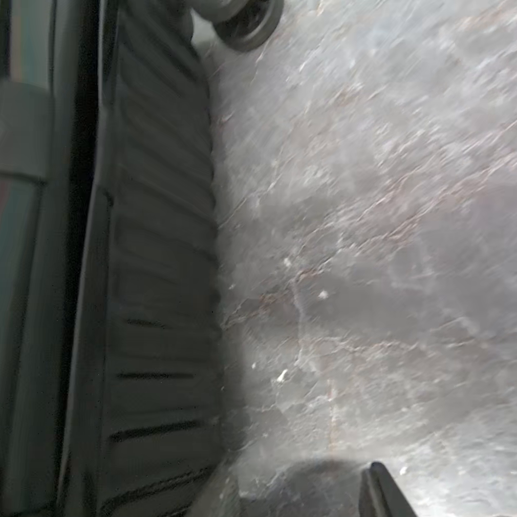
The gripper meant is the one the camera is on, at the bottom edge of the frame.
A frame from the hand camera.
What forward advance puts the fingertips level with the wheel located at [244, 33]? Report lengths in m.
Approx. 0.223 m.
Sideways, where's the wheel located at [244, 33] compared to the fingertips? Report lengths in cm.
4.1 cm to the left.
